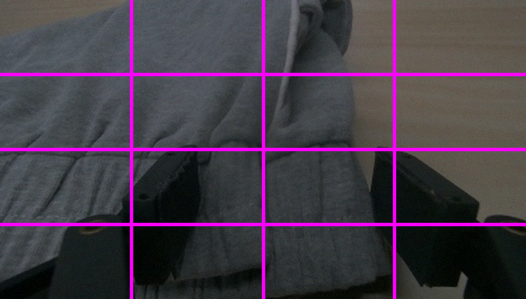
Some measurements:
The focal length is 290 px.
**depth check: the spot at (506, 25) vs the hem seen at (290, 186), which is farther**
The spot at (506, 25) lies farther out.

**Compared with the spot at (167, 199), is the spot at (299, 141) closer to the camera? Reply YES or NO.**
NO

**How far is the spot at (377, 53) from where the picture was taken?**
The spot at (377, 53) sits about 167 millimeters away.

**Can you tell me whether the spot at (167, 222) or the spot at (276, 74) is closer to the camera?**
The spot at (167, 222) is closest.

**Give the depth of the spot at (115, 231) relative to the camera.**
Approximately 62 millimeters.

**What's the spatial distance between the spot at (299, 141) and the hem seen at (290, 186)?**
approx 17 millimeters

